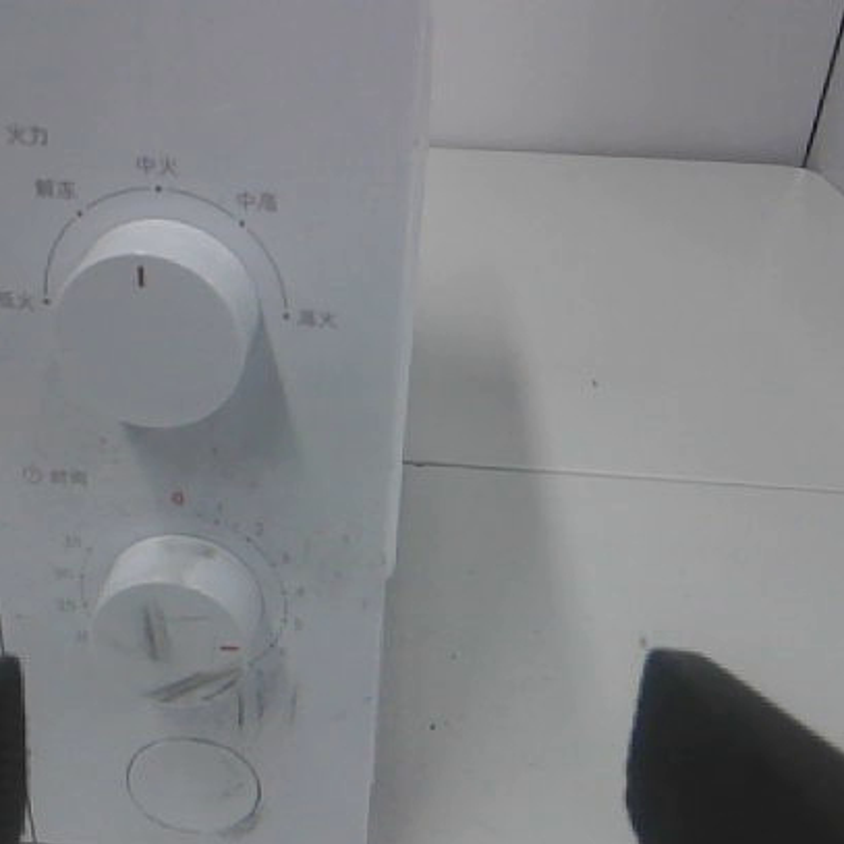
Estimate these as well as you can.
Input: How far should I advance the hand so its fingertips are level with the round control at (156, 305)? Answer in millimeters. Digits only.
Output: 85
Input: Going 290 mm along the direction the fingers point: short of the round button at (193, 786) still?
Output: No
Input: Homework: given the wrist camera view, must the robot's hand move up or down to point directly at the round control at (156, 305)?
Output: up
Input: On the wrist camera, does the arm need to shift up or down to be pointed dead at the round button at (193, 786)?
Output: down
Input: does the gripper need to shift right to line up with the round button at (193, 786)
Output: No
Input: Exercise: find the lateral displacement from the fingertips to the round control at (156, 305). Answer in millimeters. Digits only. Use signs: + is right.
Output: -30
